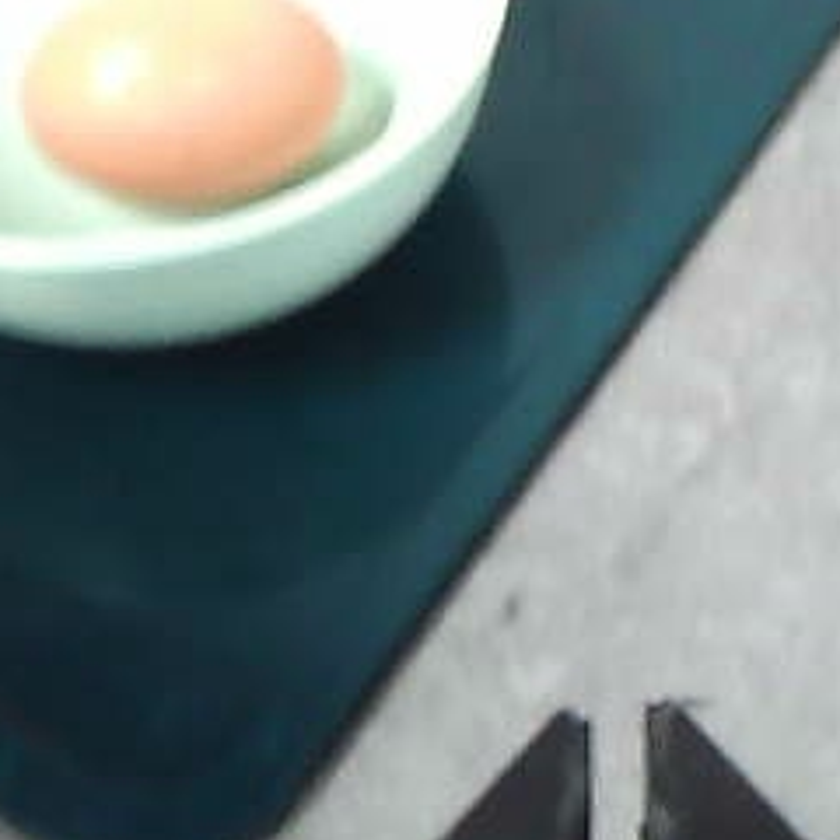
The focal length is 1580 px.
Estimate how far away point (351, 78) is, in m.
0.318
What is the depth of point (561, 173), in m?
0.326
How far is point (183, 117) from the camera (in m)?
0.280
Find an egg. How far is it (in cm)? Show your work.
Position in the image: (176, 89)
Edge pixels: (31, 54), (335, 122)
Apparent span = sqrt((335 - 31)**2 + (122 - 54)**2) = 312 px
Physical span ~ 5.5 cm
Distance = focal length * physical span / apparent span = 1580 * 5.5 / 312 = 27.9 cm
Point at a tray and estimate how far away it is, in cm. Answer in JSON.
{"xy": [113, 586], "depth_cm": 27.1}
